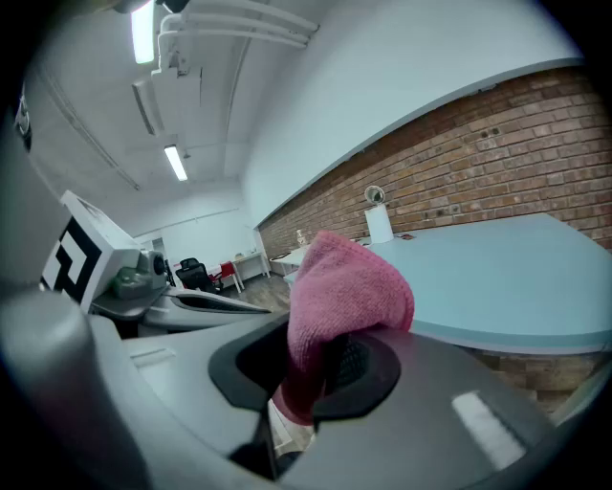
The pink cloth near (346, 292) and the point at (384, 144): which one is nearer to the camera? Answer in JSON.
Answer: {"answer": "pink cloth near (346, 292)"}
